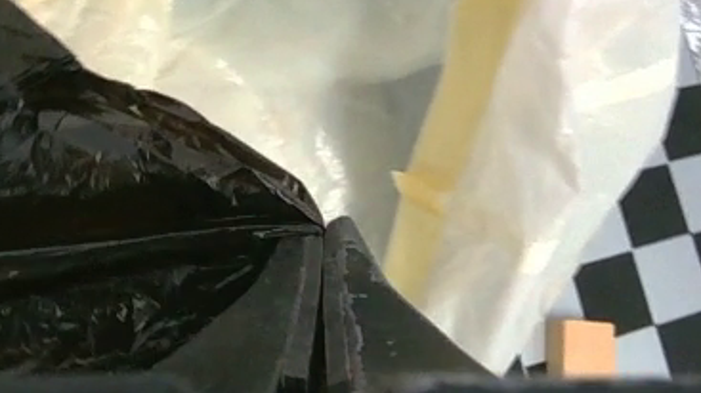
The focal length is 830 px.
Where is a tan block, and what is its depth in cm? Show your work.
Position in the image: (581, 344)
Opposite edges: (545, 348), (616, 348)
Size in the image = 616 - 545 = 71 px
True size: about 3.1 cm
Distance = focal length * true size / size in the image = 830 * 3.1 / 71 = 36.2 cm
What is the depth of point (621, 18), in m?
0.243
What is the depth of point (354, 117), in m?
0.378
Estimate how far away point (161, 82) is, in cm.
36.4
